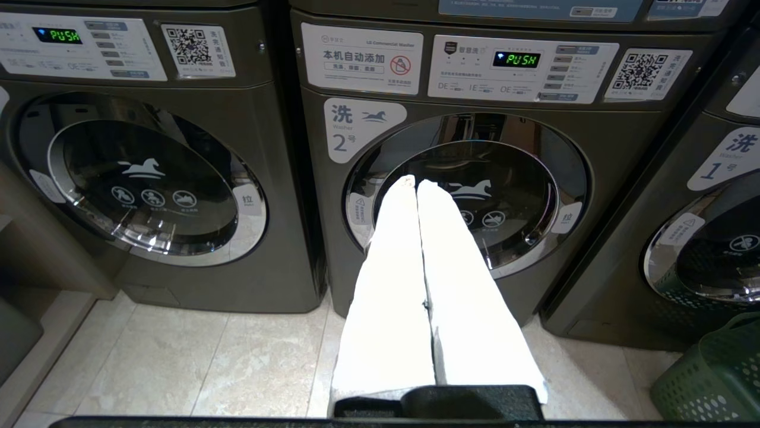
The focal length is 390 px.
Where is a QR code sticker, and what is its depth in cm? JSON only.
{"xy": [188, 40], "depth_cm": 62.4}
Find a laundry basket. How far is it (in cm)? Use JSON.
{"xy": [705, 390], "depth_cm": 95.0}
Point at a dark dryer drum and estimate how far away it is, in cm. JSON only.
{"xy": [146, 125], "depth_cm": 76.4}
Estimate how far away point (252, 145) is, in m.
0.790
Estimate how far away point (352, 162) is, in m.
0.790
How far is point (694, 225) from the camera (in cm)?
82.6
